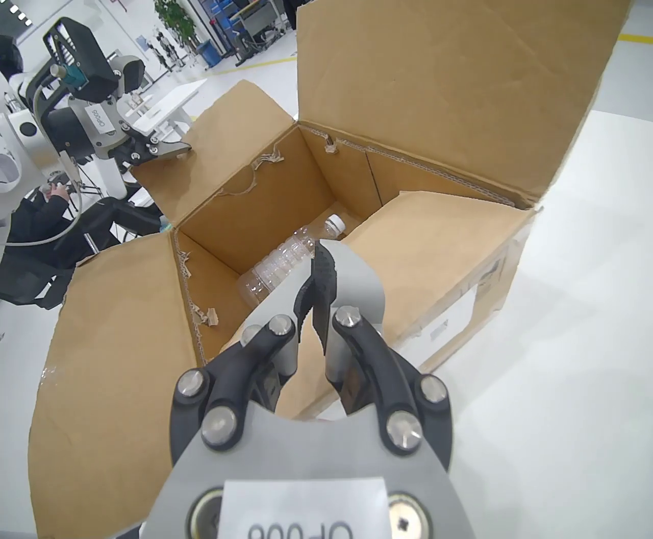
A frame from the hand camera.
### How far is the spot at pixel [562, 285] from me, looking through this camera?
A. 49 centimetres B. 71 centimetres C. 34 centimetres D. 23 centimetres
D

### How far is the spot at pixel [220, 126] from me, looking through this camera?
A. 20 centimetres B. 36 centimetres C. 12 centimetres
B

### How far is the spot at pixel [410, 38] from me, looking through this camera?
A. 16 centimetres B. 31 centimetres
A

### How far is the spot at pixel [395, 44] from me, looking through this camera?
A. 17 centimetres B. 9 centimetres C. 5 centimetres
A

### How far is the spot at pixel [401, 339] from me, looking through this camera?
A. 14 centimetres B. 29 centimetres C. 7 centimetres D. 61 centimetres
A

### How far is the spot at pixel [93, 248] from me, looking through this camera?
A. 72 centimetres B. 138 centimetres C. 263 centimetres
B

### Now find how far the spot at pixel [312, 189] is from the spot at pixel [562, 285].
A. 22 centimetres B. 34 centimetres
B

